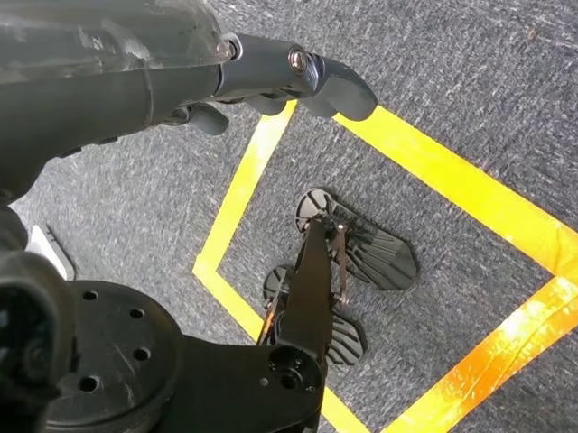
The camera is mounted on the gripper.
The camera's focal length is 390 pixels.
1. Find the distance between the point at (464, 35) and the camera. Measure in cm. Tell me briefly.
Roughly 49.5 cm.
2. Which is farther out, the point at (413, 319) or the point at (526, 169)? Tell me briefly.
The point at (413, 319).
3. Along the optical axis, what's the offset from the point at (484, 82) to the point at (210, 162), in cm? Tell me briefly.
Looks like 31.5 cm.
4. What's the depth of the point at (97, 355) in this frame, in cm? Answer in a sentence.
It's 19.1 cm away.
